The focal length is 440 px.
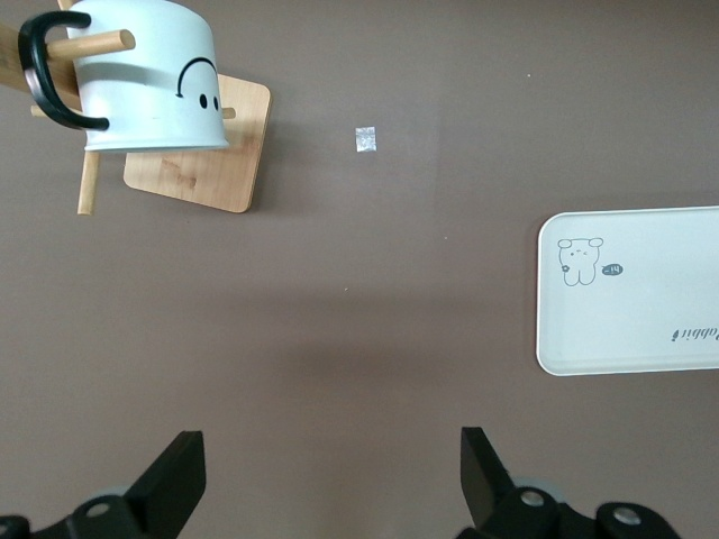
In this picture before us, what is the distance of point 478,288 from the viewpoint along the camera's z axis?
57.5 centimetres

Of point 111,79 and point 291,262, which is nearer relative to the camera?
point 111,79

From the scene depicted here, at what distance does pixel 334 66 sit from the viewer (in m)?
0.532

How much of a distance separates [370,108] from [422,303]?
258 mm

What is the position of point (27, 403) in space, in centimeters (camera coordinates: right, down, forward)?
(-46.5, 18.0, 59.9)

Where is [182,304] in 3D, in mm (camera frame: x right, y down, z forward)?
(-240, 41, 578)

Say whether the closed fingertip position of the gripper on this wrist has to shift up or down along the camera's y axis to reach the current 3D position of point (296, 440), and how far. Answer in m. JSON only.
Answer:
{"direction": "down", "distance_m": 0.171}

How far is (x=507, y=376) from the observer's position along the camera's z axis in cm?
59.4

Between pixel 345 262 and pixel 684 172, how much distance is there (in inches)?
17.73

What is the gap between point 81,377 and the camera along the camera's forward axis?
593 mm

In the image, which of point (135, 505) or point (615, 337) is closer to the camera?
point (135, 505)

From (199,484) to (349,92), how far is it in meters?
0.492

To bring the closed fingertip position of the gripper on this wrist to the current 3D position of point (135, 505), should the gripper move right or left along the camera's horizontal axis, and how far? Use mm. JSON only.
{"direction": "left", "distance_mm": 48}

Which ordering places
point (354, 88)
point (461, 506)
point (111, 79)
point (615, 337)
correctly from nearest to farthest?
point (111, 79) < point (354, 88) < point (615, 337) < point (461, 506)

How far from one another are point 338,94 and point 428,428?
459 mm

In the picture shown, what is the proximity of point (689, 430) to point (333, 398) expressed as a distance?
503mm

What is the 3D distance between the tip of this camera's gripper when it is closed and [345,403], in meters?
0.451

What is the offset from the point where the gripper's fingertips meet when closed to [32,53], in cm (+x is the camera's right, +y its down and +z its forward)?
(-16.2, -17.7, 6.1)

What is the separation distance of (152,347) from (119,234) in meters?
0.157

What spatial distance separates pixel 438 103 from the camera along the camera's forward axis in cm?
53.9

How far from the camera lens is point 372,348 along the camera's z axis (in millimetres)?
587

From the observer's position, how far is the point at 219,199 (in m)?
0.547

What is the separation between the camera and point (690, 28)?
526mm

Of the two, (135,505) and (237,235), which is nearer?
(135,505)

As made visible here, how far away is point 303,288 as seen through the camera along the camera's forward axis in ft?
1.885

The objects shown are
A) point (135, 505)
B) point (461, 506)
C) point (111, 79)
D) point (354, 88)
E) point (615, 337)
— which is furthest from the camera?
point (461, 506)

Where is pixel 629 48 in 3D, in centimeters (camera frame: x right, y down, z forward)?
(32.7, -27.7, 52.9)
